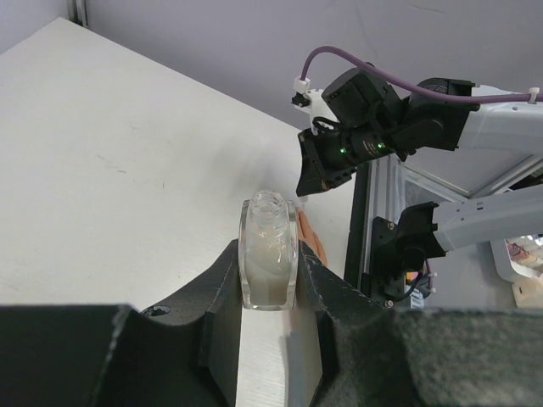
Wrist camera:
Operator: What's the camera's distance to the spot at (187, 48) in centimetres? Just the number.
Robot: 71.9
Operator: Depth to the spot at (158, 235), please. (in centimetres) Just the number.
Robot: 50.1
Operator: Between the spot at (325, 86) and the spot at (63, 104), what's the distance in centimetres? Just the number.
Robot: 50.2
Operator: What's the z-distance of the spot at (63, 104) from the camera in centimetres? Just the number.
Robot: 56.3
